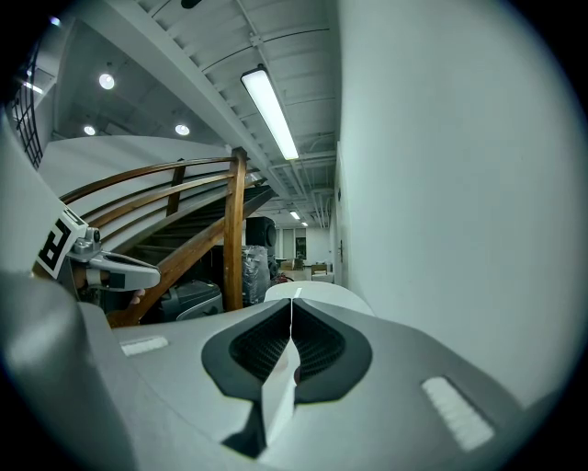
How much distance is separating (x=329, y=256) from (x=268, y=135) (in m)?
3.621

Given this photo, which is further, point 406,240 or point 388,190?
point 388,190

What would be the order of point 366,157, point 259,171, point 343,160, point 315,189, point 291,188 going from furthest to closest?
1. point 291,188
2. point 315,189
3. point 259,171
4. point 343,160
5. point 366,157

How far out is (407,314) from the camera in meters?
0.270

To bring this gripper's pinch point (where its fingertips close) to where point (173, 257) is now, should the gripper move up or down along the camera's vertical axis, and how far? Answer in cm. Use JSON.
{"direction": "down", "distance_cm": 13.1}

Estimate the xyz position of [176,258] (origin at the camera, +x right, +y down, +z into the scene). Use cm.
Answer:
(-90.0, 19.5, 88.8)

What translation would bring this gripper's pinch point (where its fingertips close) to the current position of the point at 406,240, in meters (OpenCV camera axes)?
(0.307, -0.033, 0.204)

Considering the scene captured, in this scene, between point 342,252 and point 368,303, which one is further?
point 342,252

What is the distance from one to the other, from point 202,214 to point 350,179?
2.010m

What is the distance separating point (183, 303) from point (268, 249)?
203.3cm

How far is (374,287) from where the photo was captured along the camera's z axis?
0.549m

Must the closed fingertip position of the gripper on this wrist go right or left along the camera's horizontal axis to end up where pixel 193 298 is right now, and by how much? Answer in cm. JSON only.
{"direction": "left", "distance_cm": 74.4}

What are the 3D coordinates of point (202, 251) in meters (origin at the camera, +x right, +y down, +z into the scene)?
(-0.833, 0.172, 1.147)

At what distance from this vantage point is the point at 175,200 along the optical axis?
1.848 meters

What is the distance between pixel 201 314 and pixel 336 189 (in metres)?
2.212

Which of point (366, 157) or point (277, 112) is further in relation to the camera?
point (277, 112)

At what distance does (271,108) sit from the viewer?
3.015ft

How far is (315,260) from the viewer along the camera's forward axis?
4296 millimetres

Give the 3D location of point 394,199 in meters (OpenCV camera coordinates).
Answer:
(0.307, -0.102, 0.364)

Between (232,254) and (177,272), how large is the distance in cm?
57.4

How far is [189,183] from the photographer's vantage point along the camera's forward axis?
91.1 centimetres

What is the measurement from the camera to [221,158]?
1.261m

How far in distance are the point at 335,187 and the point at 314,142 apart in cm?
74.5

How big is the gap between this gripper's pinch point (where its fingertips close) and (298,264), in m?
4.506

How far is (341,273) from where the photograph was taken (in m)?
1.991

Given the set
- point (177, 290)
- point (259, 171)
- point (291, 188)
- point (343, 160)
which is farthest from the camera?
point (291, 188)

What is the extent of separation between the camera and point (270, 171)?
7.055 feet
